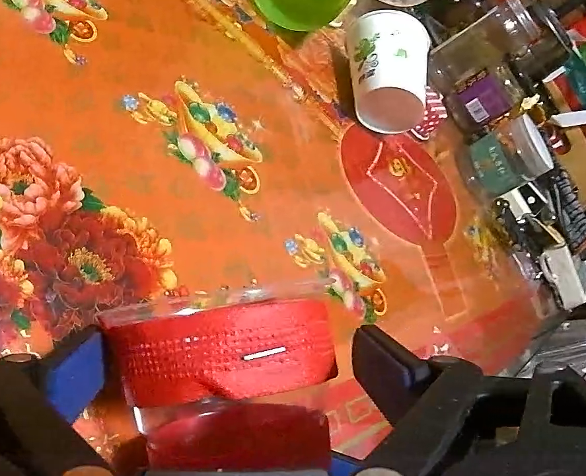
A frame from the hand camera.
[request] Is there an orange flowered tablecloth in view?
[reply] Yes.
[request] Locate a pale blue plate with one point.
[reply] This photo doesn't show any pale blue plate.
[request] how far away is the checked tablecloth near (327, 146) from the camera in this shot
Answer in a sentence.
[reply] I can't find the checked tablecloth in this picture.
